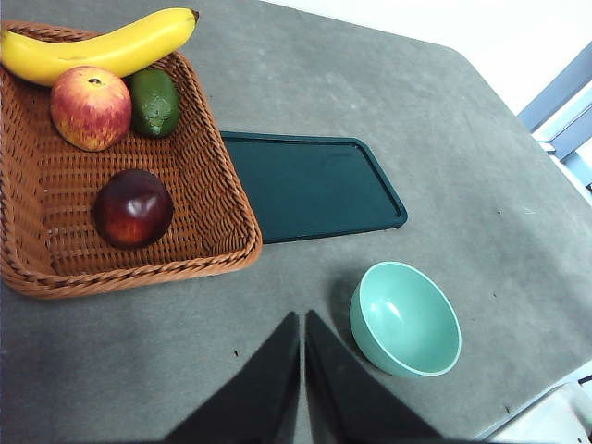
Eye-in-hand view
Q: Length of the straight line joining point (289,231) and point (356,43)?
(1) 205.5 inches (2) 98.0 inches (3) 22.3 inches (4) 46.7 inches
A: 3
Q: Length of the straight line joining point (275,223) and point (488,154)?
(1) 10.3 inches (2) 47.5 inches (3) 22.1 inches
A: 3
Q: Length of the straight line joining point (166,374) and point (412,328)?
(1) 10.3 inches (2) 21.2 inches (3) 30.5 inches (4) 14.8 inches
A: 1
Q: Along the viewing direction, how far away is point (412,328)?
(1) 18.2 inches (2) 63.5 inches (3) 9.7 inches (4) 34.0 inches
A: 1
